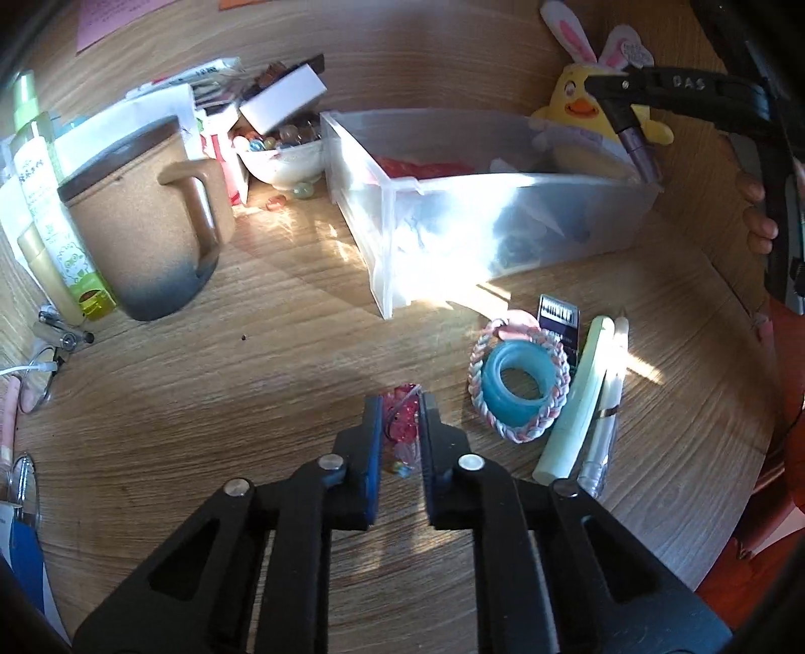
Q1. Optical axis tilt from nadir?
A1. About 39 degrees.

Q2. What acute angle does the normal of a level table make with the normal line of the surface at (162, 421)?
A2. About 0 degrees.

